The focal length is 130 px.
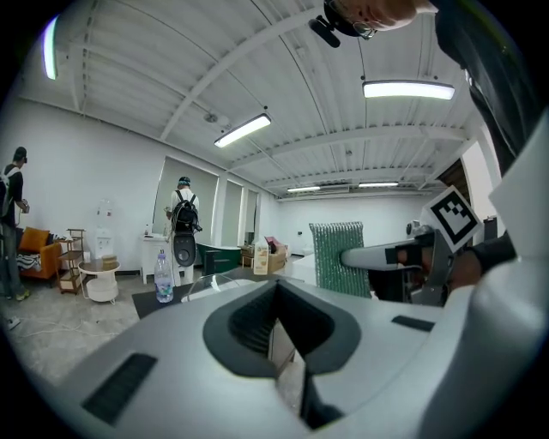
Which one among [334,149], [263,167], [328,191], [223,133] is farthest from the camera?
[328,191]

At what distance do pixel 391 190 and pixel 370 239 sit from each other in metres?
1.85

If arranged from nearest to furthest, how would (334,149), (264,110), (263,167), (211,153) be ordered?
(264,110) < (334,149) < (211,153) < (263,167)

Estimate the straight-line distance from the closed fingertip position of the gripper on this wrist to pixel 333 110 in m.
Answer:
2.36

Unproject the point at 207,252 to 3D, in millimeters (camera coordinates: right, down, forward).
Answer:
(-377, 191, 660)

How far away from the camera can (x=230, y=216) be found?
12.613ft

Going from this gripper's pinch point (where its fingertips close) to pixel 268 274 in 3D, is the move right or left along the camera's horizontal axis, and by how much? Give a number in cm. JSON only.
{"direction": "left", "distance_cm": 5.2}

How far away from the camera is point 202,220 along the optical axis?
3083 mm

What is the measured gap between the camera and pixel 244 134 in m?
1.84

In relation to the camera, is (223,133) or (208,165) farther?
(208,165)

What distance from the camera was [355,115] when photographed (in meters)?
1.51

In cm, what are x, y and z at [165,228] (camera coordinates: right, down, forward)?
(-222.9, 21.0, 218.8)

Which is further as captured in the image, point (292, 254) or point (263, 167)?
point (292, 254)

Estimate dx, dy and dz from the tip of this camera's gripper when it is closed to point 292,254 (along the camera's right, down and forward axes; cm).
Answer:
(69.8, 143.8, 511.2)

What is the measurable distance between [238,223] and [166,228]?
7.122ft

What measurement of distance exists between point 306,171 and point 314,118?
6.474 feet

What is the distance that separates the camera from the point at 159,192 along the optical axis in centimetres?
213.9

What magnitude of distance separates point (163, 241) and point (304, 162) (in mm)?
3611

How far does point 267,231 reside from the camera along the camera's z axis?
5266 millimetres

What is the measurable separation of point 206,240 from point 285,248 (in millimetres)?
2200

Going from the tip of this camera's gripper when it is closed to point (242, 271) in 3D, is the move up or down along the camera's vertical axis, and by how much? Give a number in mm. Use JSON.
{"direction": "down", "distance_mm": 341}

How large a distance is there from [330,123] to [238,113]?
153.8 cm

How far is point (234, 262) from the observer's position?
10.260ft

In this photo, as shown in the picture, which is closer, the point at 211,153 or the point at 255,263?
the point at 255,263

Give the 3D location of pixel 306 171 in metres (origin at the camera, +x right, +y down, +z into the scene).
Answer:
(0.965, -1.419, 3.763)

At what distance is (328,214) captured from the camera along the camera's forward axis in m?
4.71

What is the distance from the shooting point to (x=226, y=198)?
3700mm
